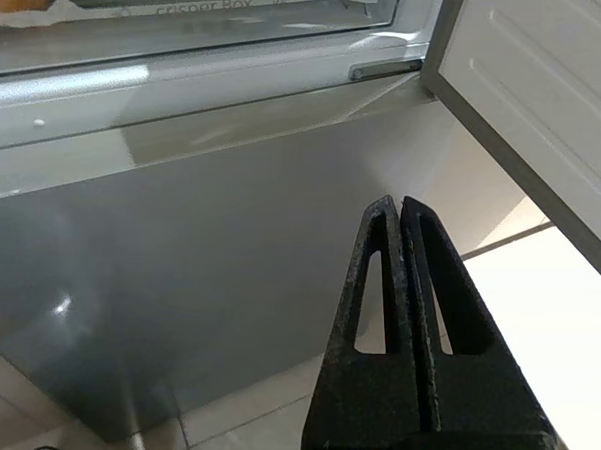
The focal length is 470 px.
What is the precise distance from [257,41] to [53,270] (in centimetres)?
30.2

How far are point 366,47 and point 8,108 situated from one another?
1.060 ft

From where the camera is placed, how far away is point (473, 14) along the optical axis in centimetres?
38.8

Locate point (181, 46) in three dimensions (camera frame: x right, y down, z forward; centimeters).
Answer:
(-10.7, -16.3, 44.0)

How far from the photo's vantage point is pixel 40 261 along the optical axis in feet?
1.552

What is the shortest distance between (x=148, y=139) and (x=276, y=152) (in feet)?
0.385

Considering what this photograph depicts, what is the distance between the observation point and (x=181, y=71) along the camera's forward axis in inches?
16.98

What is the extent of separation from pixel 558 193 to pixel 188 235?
377 millimetres

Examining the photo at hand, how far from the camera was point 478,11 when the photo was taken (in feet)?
1.255

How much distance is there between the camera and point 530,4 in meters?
0.341

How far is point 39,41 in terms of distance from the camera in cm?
41.2

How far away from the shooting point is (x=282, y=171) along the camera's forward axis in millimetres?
501

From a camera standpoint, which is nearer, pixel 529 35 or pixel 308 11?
pixel 529 35

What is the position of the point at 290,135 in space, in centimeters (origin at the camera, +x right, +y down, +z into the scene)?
(-0.9, -8.8, 46.1)

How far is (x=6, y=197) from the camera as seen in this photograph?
399 millimetres

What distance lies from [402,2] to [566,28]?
0.175 metres

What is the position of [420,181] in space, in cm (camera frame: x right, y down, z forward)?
(16.8, -6.1, 63.6)

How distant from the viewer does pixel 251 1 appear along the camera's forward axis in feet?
1.563

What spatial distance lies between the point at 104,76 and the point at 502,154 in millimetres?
361
